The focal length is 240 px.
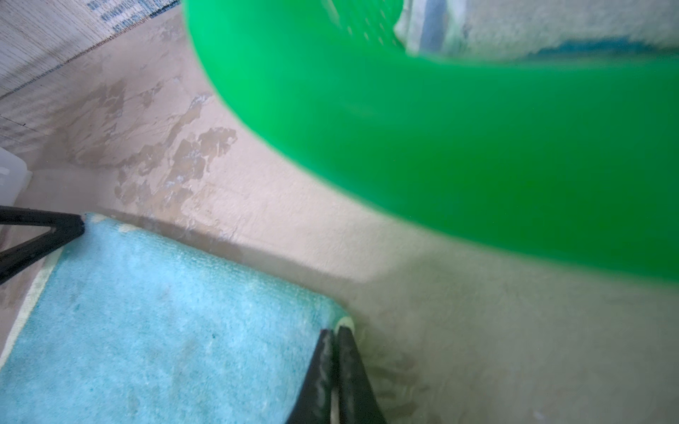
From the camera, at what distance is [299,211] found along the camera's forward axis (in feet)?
0.441

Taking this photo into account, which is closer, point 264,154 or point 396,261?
point 396,261

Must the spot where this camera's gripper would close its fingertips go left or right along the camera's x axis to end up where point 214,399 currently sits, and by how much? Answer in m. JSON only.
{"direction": "left", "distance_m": 0.056}

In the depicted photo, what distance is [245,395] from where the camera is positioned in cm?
10.9

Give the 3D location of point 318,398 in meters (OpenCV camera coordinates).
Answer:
(-0.004, 0.046, 0.062)

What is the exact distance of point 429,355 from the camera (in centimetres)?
9.5

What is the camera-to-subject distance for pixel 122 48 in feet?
0.938

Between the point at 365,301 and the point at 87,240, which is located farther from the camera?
the point at 87,240

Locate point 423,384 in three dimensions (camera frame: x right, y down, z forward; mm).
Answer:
(34, 64, 93)

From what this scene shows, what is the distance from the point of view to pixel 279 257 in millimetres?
130

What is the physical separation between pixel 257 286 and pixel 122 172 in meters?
0.181

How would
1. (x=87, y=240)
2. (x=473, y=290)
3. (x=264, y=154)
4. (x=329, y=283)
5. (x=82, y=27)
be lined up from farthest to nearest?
(x=82, y=27) > (x=87, y=240) > (x=264, y=154) > (x=329, y=283) > (x=473, y=290)

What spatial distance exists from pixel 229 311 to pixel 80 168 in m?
0.245

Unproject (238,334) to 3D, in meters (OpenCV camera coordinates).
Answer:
(-0.048, 0.058, 0.118)

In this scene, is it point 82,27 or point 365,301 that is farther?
point 82,27

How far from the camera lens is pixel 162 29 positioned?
262 millimetres

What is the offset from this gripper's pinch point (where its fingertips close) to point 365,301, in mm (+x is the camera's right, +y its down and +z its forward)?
(14, -11, 15)

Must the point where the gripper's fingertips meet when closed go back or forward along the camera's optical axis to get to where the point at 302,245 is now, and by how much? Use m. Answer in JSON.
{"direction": "forward", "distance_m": 0.033}

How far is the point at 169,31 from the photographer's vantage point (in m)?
0.254

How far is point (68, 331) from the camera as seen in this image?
162 millimetres

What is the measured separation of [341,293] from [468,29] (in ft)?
0.354

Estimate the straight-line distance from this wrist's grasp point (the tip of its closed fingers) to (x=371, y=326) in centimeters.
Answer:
2.0

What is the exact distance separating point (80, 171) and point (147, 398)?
228 mm

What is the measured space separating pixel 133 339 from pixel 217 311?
0.061 meters

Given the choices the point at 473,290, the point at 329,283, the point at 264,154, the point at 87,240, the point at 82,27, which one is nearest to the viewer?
the point at 473,290

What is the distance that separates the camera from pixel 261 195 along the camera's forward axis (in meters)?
0.147

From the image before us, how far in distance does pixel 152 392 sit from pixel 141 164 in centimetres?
16.1
